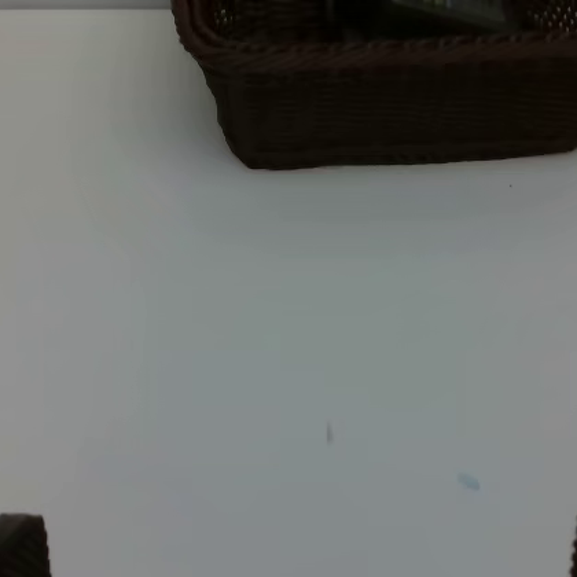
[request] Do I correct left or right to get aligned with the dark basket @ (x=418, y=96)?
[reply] right
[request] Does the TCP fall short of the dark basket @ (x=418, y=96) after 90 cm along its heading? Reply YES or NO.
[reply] NO
